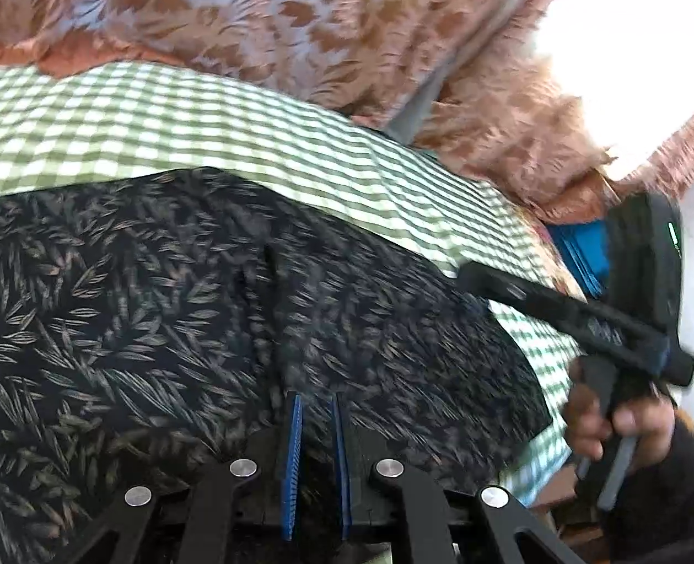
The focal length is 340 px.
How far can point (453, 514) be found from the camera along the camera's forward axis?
6.2 centimetres

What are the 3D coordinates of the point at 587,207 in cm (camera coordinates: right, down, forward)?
(69.9, -23.7, 79.2)

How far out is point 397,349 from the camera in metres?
0.232

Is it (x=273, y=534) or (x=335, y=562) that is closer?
(x=273, y=534)

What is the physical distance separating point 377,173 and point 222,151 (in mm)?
222

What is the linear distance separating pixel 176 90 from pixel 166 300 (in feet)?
0.978

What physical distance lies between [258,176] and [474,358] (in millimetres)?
243

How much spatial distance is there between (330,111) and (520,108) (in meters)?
0.371

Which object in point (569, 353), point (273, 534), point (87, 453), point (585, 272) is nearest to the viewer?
point (273, 534)

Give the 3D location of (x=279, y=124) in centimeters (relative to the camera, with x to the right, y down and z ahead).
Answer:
(-7.8, -19.5, 38.0)

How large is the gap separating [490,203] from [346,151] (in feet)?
1.412

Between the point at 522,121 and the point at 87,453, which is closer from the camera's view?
the point at 87,453

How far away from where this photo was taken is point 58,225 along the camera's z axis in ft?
0.435

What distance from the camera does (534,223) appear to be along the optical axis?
83.2 centimetres

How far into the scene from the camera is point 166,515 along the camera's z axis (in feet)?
0.178

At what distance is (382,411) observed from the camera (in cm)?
19.0

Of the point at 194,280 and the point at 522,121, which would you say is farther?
the point at 522,121

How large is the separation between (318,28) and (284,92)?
0.131 m

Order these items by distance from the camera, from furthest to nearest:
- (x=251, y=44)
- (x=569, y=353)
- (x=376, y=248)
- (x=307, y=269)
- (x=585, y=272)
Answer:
(x=585, y=272)
(x=569, y=353)
(x=251, y=44)
(x=376, y=248)
(x=307, y=269)

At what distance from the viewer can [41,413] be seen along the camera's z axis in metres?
0.084

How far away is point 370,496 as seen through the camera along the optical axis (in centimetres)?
6.7

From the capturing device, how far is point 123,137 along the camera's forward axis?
0.222 metres

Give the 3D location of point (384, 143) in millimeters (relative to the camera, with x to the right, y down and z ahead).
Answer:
(63, -227, 521)
